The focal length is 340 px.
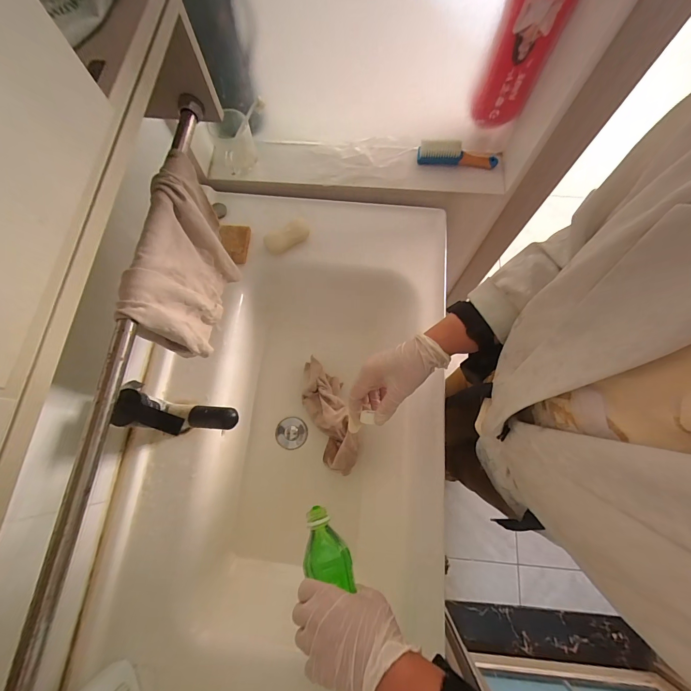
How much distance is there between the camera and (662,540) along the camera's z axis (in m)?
0.196

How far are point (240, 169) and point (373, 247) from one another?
1.047 feet

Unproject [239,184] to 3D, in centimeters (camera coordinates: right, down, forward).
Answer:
(-21.8, -33.1, 69.3)

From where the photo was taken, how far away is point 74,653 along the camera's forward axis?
0.435m

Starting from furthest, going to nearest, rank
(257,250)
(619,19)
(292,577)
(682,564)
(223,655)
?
1. (257,250)
2. (292,577)
3. (223,655)
4. (619,19)
5. (682,564)

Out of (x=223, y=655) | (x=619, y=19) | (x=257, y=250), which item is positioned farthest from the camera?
(x=257, y=250)

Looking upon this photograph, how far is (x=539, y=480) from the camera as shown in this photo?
291 millimetres

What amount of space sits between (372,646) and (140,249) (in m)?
0.452

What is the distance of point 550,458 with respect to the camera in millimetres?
271

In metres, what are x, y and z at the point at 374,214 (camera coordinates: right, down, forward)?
(0.059, -0.266, 0.684)

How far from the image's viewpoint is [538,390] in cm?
26.6

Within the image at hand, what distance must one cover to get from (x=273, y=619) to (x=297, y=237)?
629 mm

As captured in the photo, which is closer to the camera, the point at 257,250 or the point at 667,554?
the point at 667,554

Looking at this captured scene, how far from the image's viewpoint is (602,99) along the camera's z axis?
463 millimetres

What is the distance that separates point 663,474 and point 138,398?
0.475 metres

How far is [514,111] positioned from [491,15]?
15.0 centimetres

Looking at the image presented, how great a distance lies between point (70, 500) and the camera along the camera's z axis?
0.285 m

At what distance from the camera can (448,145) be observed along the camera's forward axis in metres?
0.652

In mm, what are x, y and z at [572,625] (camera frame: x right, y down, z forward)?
(794, 980, 1182)

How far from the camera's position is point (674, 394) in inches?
7.73

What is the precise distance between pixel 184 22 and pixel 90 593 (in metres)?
0.705

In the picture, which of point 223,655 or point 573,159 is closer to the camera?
point 223,655

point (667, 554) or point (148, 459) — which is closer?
point (667, 554)
